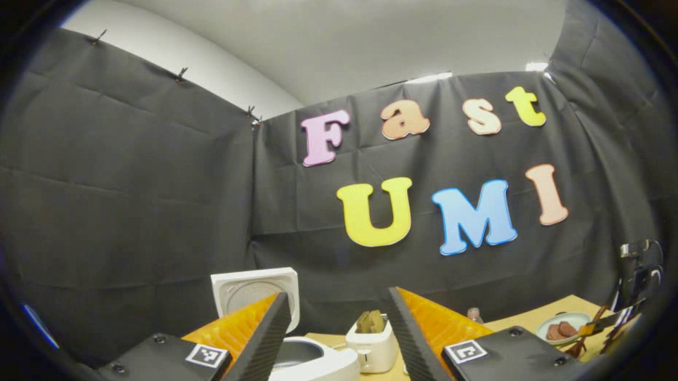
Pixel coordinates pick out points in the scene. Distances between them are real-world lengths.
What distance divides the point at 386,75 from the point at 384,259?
8.787 ft

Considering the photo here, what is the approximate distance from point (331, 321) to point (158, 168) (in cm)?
114.0

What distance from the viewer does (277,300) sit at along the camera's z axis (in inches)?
5.12

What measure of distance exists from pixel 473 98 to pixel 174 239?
1.681 m

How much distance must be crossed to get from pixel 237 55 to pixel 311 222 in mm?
2496

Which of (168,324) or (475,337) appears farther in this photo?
(168,324)

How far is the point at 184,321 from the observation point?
706 mm

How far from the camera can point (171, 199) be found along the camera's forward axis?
0.854 metres

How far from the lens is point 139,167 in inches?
27.93

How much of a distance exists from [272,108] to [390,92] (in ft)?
6.229

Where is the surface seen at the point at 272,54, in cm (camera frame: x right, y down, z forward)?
(-77.0, -184.0, 222.9)

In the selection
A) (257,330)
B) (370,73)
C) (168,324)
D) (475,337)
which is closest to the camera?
(475,337)

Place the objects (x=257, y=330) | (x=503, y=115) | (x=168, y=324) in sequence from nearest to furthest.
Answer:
(x=257, y=330), (x=168, y=324), (x=503, y=115)

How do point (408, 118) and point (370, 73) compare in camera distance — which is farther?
point (370, 73)

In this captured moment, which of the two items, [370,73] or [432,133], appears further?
[370,73]

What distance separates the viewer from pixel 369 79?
275.3cm

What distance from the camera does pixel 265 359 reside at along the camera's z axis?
8.1 centimetres

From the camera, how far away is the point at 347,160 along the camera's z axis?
118.0cm

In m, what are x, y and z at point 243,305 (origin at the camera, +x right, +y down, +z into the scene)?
(-0.269, 0.373, 0.543)

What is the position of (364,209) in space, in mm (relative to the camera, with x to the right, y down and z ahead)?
(117, 99, 1060)

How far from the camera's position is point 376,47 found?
2160mm

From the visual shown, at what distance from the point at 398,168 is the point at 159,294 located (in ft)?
4.141

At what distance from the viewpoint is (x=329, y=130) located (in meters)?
1.285
